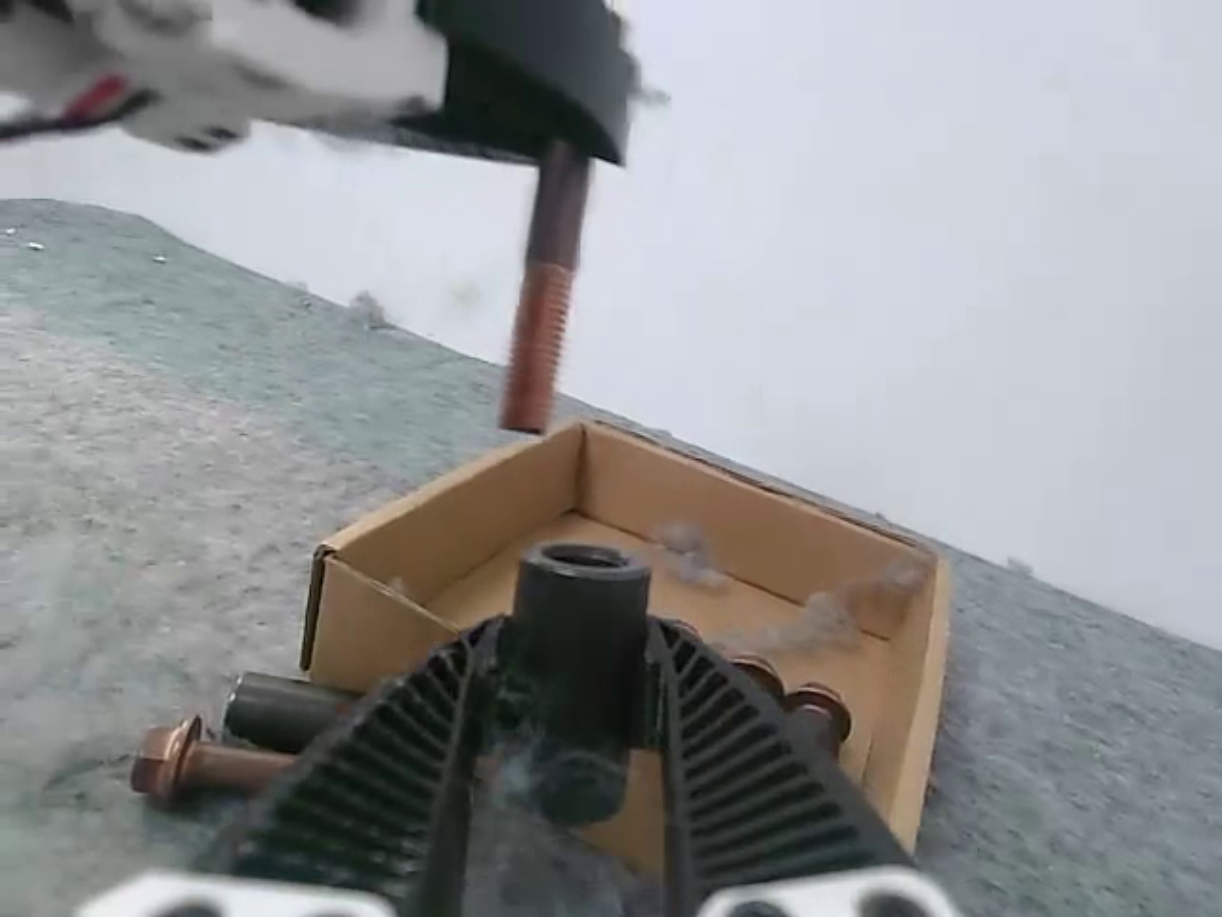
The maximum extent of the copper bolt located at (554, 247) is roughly 0.050 m.
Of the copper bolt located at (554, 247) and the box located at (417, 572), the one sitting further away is the box.
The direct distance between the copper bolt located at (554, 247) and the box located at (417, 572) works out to 0.152 m.
